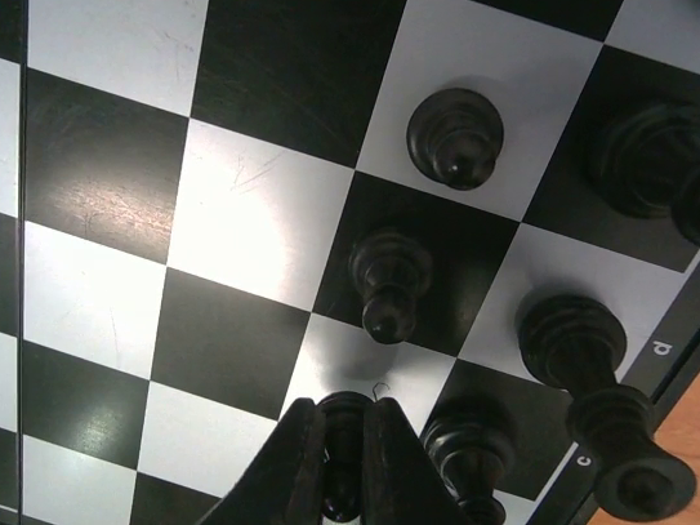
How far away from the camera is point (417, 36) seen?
0.266 ft

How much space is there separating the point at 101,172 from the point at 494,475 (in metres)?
0.10

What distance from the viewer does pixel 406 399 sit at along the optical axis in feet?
0.37

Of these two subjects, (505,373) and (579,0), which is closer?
(579,0)

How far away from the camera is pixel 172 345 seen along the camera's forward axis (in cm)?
11.3

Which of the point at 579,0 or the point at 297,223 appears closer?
the point at 579,0

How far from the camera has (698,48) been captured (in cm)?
7.7

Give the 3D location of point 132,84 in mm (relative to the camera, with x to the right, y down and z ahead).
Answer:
(-39, -32, 89)

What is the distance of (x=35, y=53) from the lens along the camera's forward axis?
0.292 ft

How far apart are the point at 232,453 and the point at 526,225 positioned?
0.288 ft

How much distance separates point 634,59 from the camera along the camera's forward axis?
0.08m

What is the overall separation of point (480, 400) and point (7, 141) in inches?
4.33

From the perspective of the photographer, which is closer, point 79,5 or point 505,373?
point 79,5

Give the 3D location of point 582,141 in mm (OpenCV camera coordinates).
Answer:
(39, -21, 85)

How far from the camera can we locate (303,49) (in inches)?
3.29

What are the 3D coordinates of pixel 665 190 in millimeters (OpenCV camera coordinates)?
(46, -10, 73)

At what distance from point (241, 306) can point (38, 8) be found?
0.216 ft

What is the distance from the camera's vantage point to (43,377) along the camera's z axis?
0.399ft

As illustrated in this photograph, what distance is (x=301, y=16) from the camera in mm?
81

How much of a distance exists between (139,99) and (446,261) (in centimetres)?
6.4

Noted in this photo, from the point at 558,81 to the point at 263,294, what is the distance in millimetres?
67
